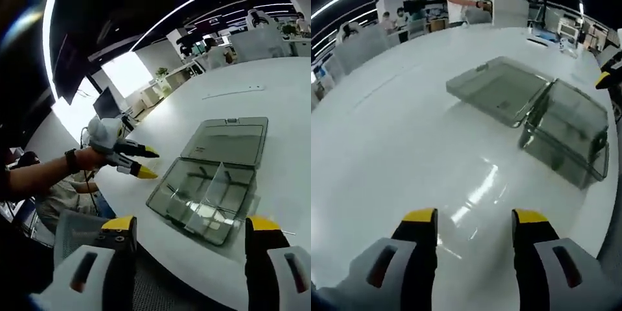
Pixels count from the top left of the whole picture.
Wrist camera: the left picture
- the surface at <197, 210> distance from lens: 16 centimetres.
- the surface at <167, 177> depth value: 27 centimetres.
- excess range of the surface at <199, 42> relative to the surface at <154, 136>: 218 centimetres.
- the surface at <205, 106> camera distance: 48 centimetres.
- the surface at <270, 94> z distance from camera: 28 centimetres.
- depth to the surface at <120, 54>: 409 centimetres.
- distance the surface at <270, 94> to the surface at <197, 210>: 42 centimetres.
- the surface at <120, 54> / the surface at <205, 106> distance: 540 centimetres.
